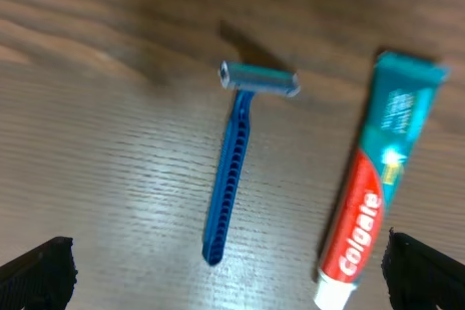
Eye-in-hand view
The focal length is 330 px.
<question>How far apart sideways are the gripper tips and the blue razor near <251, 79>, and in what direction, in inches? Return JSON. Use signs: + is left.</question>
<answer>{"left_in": -0.6}</answer>
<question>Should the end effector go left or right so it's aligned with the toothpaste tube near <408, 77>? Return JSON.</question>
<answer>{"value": "right"}</answer>
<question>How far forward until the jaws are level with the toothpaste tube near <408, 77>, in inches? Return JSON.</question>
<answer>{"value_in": 3.6}</answer>
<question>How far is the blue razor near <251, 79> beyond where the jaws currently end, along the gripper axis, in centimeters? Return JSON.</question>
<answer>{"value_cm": 8.1}</answer>
